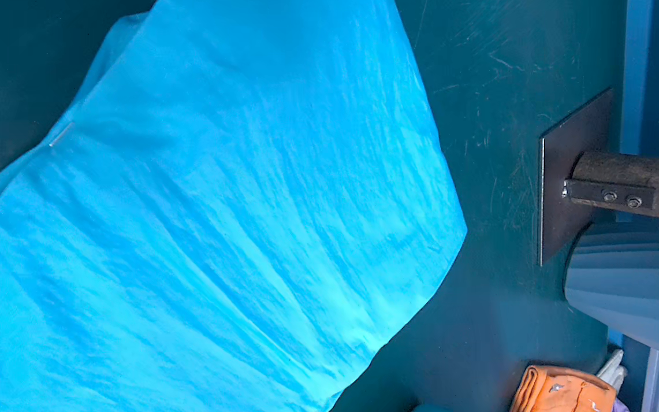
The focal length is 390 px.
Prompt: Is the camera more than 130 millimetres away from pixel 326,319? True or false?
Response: true

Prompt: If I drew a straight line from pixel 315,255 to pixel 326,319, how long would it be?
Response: about 41 millimetres

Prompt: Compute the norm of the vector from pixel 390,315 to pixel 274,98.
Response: about 159 millimetres

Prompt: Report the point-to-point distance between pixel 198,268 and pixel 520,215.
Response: about 327 millimetres

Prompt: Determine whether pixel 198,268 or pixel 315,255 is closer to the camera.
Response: pixel 198,268

